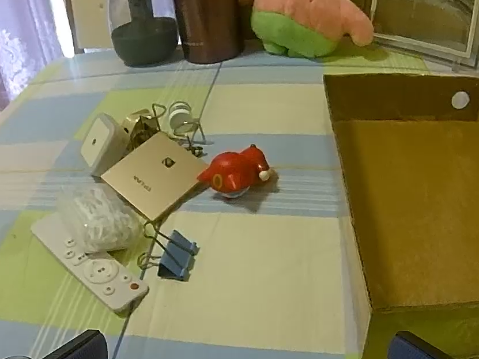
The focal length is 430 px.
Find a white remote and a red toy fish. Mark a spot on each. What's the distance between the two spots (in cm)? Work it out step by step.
White remote: at (100, 273), depth ≈ 35.8 cm
Red toy fish: at (231, 174), depth ≈ 40.2 cm
Gap across the image ≈ 14.4 cm
Depth gap = 40.2 - 35.8 = 4.4 cm
Straight-line distance = √(gap across the image² + depth gap²) = √(14.4² + 4.4²) = 15.1 cm
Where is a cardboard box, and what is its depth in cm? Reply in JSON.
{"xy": [474, 249], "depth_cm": 34.8}
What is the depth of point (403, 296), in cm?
32.2
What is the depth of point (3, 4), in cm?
147.2
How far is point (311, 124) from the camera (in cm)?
52.4
